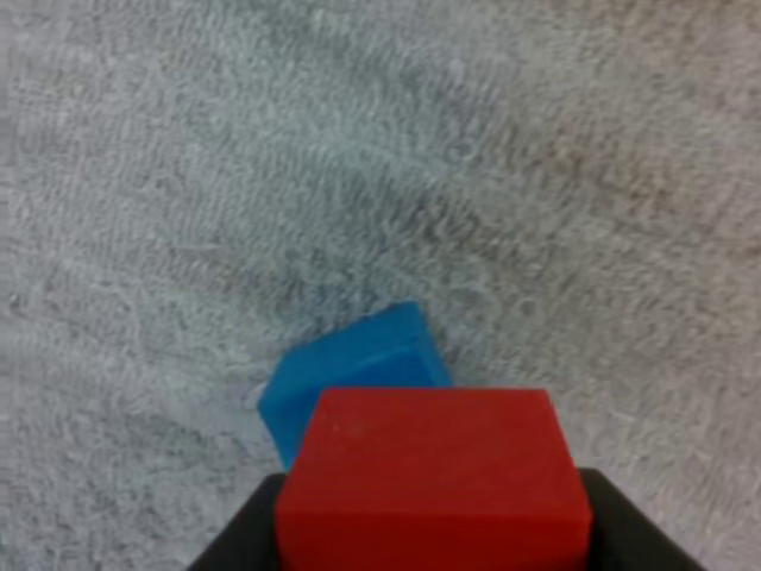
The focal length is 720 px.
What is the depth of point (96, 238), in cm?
17.9
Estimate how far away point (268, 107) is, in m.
0.172
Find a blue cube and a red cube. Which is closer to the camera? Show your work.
Blue cube: pixel (387, 350), depth ≈ 15.5 cm
Red cube: pixel (410, 478), depth ≈ 8.9 cm
Comparison: 8.9 < 15.5
Answer: red cube
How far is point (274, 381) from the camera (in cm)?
16.7
